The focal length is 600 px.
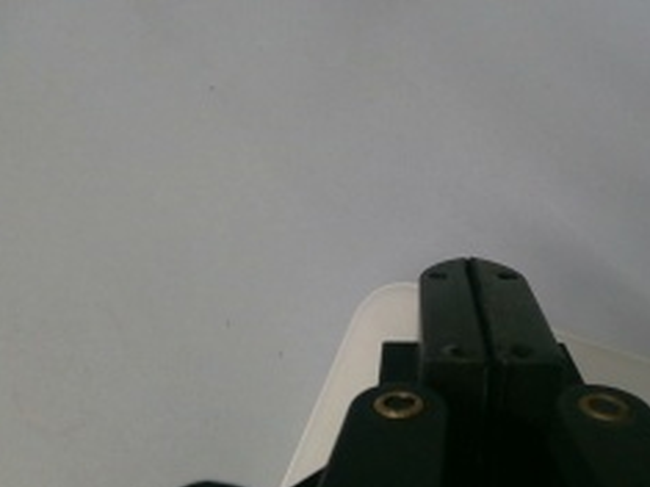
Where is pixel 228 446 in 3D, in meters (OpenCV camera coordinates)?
(-0.025, 0.054, 0.164)

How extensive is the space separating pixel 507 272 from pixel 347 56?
0.119 m

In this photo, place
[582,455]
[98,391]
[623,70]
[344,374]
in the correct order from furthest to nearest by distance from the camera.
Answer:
[98,391], [623,70], [344,374], [582,455]

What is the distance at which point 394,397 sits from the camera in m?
0.071

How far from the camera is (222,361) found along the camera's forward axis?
6.83 inches

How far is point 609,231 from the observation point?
0.146 meters

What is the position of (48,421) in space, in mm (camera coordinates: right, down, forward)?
(-81, 53, 188)

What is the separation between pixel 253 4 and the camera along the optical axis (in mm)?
221

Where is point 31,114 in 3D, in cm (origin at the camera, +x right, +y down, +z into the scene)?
(-10.7, -4.7, 24.0)

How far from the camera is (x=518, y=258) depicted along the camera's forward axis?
0.500 ft

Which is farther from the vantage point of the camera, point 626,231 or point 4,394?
point 4,394

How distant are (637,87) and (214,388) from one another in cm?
14.4

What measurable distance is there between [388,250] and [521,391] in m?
0.097

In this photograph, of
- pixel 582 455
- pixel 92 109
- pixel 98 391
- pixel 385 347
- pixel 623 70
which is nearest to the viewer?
pixel 582 455

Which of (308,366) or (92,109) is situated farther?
(92,109)

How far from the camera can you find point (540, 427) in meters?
0.071

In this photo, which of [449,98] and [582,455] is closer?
[582,455]

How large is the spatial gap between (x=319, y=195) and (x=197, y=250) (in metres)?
0.041

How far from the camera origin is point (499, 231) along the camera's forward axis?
0.157m

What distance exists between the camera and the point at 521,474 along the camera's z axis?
0.237 feet

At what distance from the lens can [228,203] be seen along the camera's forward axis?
7.58 inches

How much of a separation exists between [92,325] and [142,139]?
65mm

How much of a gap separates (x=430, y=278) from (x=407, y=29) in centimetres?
11.7
